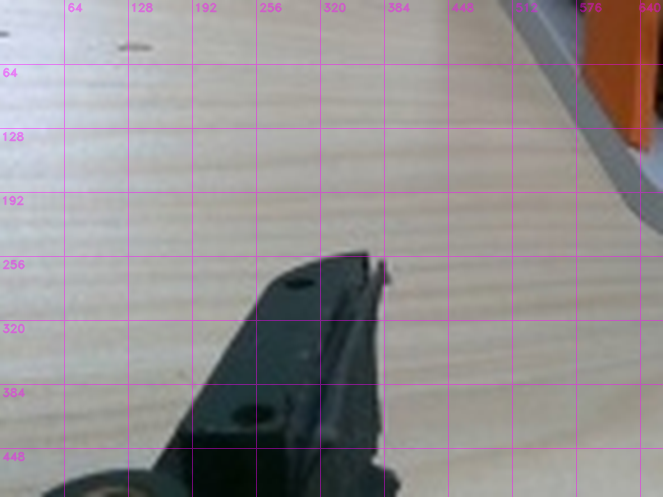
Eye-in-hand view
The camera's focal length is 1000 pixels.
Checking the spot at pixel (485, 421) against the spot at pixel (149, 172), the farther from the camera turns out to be the spot at pixel (149, 172).
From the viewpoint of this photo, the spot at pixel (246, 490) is 7 centimeters away.
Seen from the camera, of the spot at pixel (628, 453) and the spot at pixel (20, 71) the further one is the spot at pixel (20, 71).
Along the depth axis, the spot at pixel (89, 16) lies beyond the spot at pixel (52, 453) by 10 centimeters.
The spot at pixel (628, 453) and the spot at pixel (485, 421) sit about 3 centimeters from each other.
